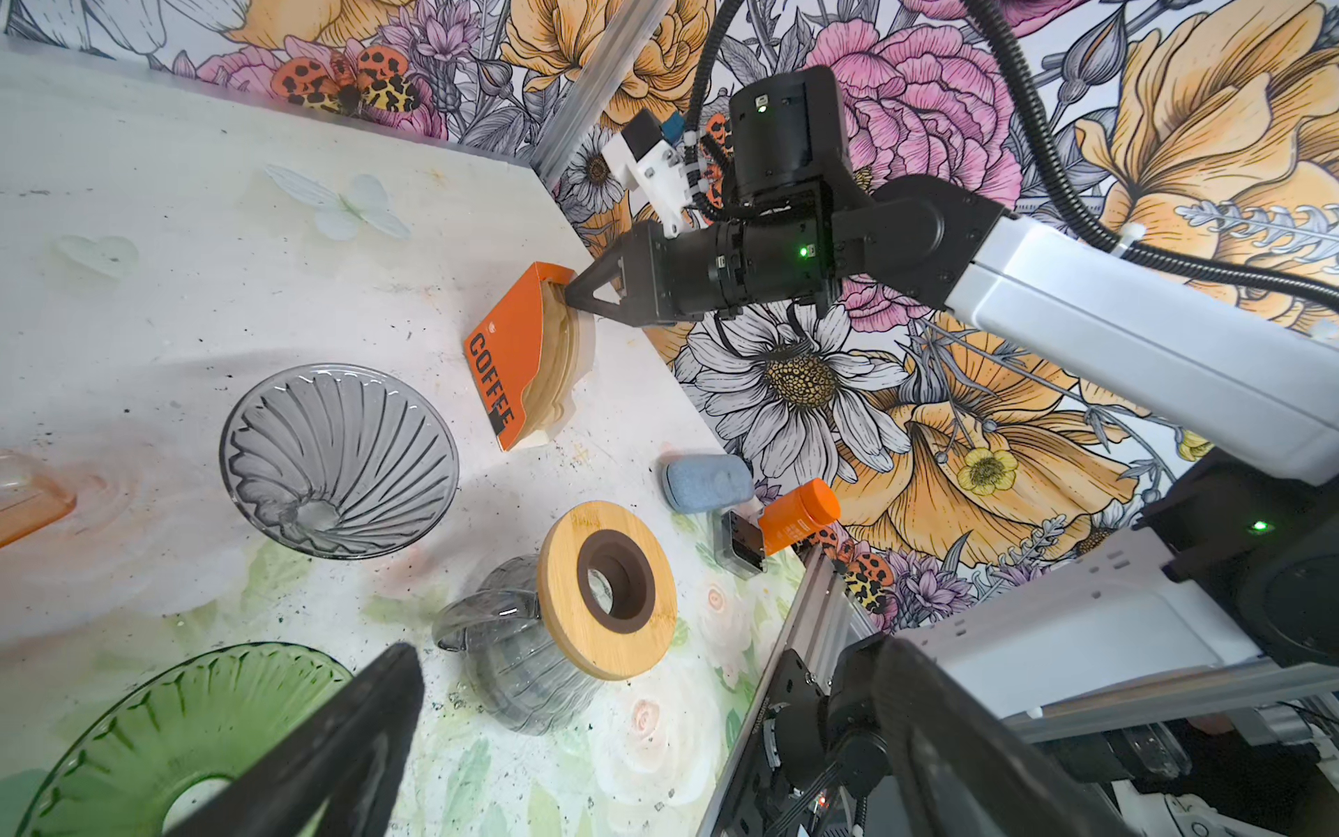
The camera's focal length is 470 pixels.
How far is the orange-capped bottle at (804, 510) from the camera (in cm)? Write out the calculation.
Real size ≈ 9.8 cm
Edge pixels: (763, 533), (835, 494)
Size in pixels = sqrt((835 - 763)^2 + (533 - 494)^2) = 82 px
Distance = focal length * real size / size in pixels = 470 * 9.8 / 82 = 56.2 cm
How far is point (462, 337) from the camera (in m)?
0.463
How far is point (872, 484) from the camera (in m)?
0.666
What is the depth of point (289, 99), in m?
0.498
